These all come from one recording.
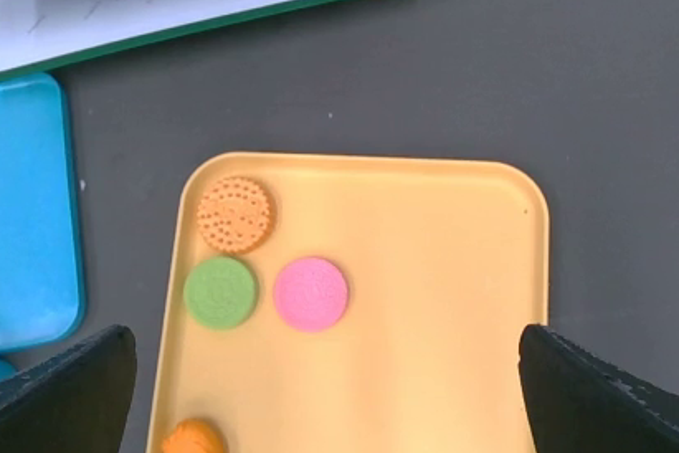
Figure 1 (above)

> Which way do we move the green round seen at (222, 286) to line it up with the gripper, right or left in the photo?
Right.
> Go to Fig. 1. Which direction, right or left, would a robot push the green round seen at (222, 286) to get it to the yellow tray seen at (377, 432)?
Right.
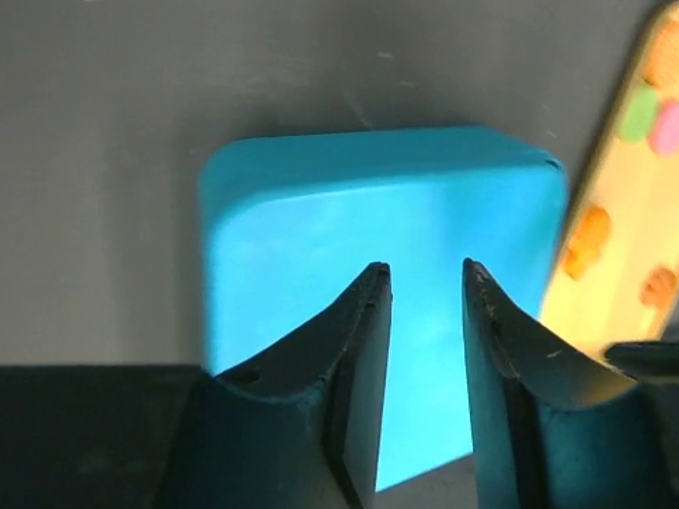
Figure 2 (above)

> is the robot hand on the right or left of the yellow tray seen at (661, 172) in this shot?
Left.
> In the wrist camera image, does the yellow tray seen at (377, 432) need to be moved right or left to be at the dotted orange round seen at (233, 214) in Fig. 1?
Left.
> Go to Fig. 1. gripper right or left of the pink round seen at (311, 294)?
Right.
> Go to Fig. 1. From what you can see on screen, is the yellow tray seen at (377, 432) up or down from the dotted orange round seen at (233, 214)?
Down.
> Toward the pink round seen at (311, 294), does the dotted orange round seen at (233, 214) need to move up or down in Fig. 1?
Down.
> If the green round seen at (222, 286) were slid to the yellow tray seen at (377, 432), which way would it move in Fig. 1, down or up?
Down.
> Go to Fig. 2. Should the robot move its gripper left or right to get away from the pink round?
Left.
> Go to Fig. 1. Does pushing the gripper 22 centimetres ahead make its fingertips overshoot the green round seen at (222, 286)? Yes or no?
Yes.
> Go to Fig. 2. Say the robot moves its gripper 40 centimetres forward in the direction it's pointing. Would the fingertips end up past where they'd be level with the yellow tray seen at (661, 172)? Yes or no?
Yes.
